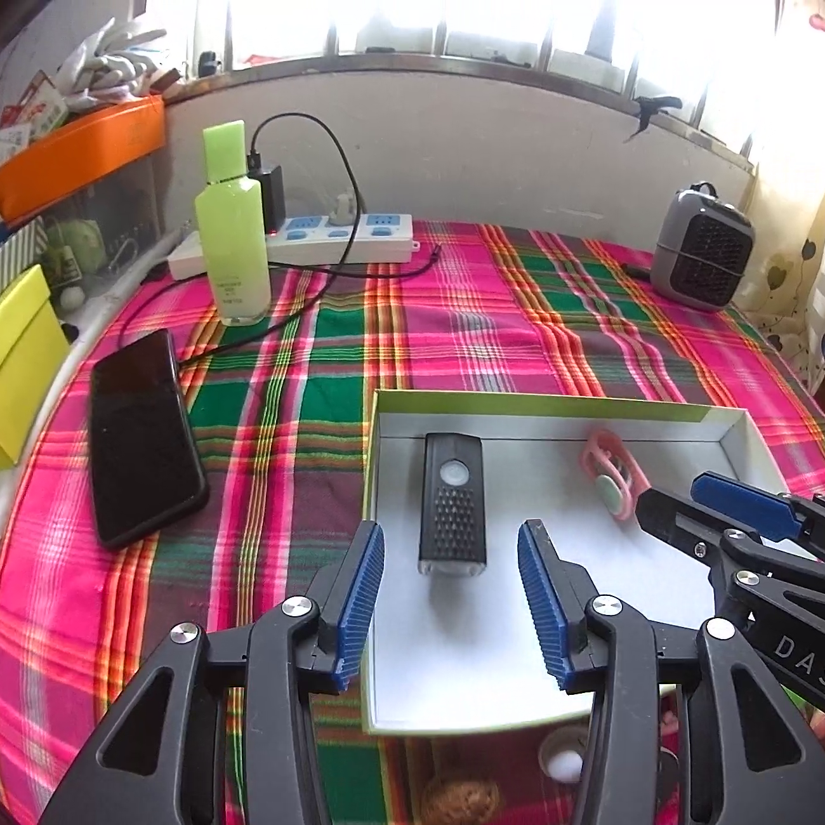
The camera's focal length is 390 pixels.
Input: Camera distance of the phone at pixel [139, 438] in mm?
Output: 174 millimetres
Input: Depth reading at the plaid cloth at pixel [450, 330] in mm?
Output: 275 millimetres
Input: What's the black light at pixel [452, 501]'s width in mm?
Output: 26 millimetres
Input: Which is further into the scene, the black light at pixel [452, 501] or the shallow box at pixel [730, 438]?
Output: The shallow box
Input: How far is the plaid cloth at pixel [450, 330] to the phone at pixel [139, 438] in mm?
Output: 220 millimetres
